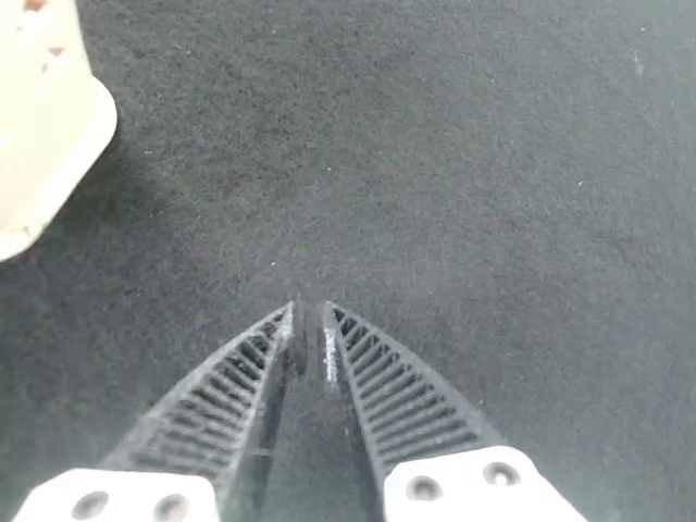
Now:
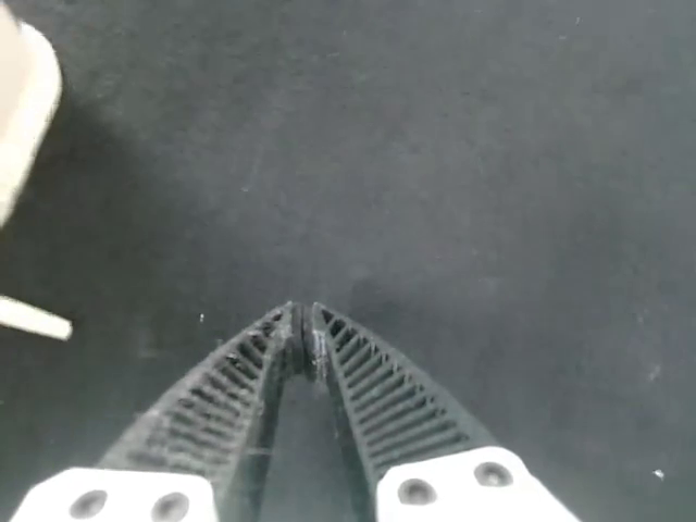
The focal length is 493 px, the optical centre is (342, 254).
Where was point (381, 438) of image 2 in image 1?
moved
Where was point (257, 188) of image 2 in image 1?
[278, 270]
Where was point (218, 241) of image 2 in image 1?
[231, 315]
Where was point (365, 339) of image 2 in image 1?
moved
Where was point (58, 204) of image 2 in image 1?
[85, 249]
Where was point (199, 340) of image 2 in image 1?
hidden
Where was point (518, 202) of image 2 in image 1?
[508, 330]
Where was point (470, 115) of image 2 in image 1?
[479, 241]
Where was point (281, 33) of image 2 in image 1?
[326, 129]
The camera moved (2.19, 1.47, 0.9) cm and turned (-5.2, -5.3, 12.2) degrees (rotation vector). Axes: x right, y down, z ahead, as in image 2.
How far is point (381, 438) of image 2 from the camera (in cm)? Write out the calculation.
Same point in image 1: it moved, so can't triangulate
Estimated depth ~ 8.8 cm
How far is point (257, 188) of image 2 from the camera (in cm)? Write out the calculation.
Same point in image 1: (278, 270)
Lens distortion: small
With the camera's turn undone = (278, 270) rotated by (5.2, 5.3, -12.2) degrees = (324, 234)
Parallax in x = 324 - 257 = 67 px
Pixels from centre = 324 - 342 = -18 px
Depth = (focal length * move right - pixels from centre * move ahead) / parallax = (493 * 2.19 - (-18) * 0.9) / 67 = (1079.67 - (-16.2)) / 67 = 1095.87 / 67 = 16.4 cm
